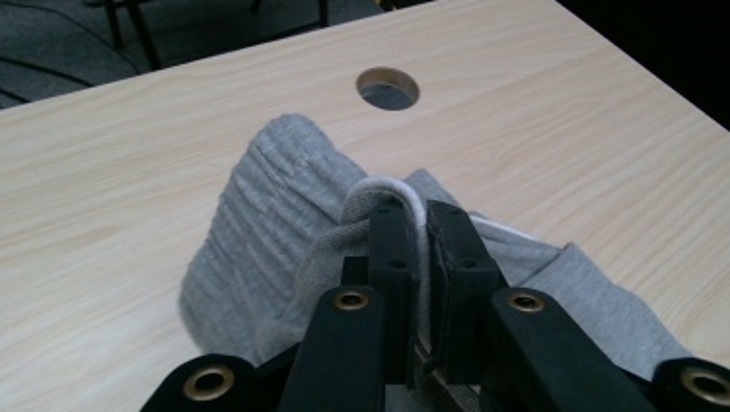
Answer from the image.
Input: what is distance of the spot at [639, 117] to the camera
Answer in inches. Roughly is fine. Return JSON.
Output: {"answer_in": 14}
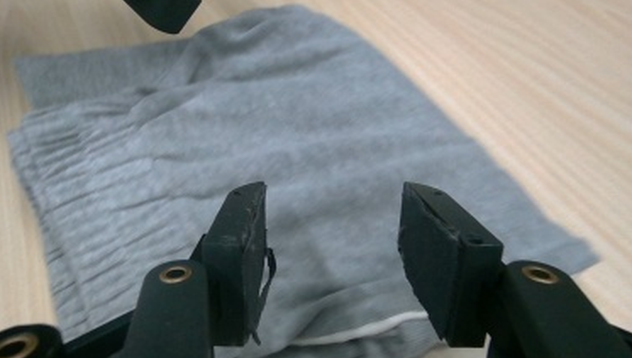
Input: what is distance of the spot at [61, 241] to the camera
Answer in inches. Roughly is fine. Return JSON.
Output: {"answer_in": 7}
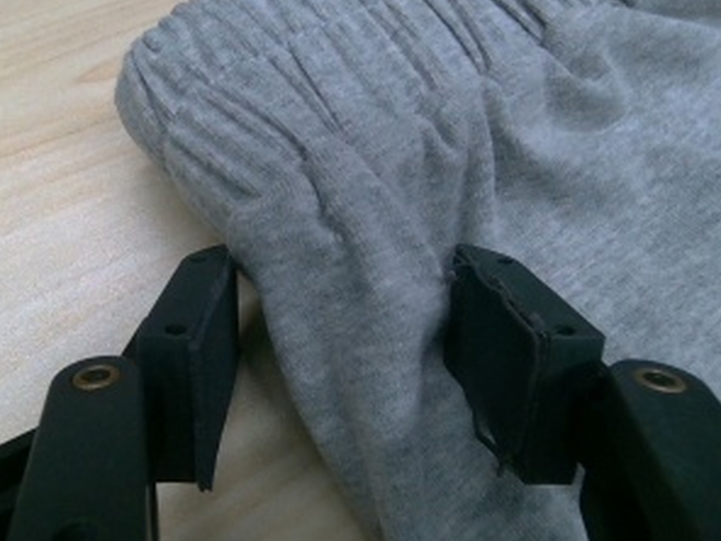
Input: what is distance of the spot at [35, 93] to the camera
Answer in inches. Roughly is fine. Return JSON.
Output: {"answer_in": 5}
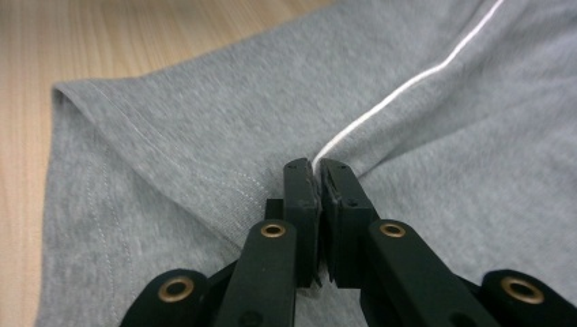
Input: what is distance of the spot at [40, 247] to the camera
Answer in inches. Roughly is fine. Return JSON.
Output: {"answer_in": 4}
